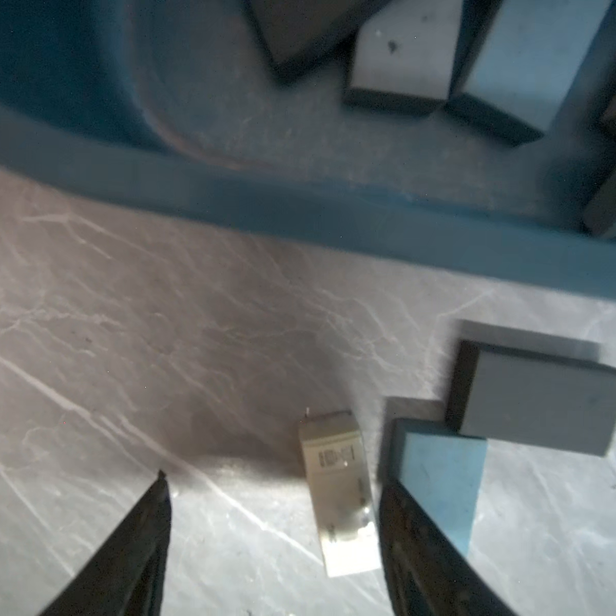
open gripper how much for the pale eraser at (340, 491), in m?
0.018 m
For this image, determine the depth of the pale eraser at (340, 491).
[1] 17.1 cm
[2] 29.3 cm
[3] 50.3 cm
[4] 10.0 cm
4
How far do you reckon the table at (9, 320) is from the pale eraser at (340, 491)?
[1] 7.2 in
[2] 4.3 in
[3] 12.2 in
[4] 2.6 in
2
